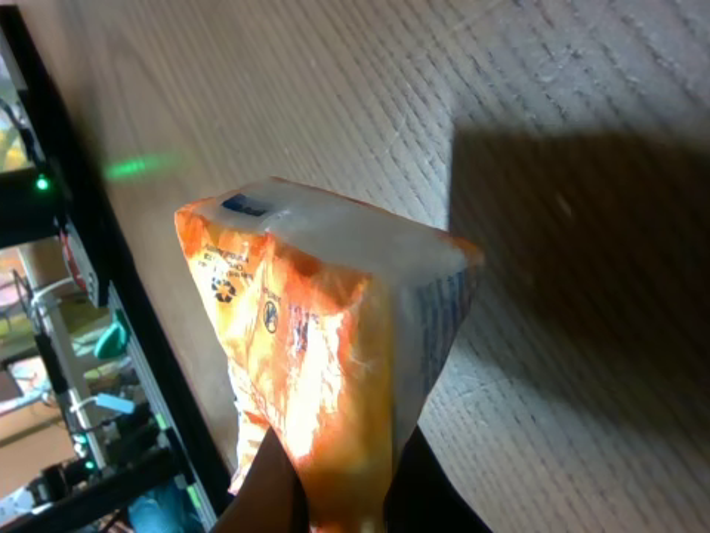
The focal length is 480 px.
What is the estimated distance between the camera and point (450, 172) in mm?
109

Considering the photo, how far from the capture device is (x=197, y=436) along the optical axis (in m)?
0.353

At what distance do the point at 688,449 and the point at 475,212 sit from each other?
5.8 cm

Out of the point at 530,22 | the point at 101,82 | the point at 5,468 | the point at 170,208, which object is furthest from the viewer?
the point at 5,468

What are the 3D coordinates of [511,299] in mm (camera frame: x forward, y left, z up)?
(107, -34, -7)

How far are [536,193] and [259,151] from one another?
106mm

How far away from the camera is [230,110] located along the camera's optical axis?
17.8 centimetres

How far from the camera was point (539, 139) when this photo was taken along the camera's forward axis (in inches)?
3.59

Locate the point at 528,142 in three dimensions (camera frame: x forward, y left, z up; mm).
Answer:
(93, -33, 24)

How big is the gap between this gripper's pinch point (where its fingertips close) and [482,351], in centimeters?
4.5

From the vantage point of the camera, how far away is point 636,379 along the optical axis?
9.1 centimetres

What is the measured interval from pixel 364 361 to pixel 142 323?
35.6 cm

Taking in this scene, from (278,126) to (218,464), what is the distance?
0.282 metres

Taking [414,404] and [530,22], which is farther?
[530,22]

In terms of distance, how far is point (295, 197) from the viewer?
0.269 ft

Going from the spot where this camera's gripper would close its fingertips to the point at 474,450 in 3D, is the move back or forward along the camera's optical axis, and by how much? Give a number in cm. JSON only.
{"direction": "forward", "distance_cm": 3.6}

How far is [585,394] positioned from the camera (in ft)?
0.329

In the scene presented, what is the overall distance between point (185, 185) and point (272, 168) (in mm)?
89

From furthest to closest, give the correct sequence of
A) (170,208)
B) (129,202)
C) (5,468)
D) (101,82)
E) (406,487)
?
(5,468) → (129,202) → (101,82) → (170,208) → (406,487)

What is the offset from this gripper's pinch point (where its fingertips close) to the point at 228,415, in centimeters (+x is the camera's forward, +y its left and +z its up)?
(20.4, 7.5, -5.9)

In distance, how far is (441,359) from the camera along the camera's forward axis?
0.069 m

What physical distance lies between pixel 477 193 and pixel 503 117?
0.017 meters

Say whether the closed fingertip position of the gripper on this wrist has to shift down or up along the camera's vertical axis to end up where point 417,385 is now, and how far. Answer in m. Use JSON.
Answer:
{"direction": "up", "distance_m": 0.019}

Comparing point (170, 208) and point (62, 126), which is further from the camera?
point (62, 126)

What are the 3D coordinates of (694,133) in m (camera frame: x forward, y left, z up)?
(0.073, -0.050, 0.020)

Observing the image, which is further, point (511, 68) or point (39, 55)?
point (39, 55)

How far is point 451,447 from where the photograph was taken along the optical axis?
0.453 feet
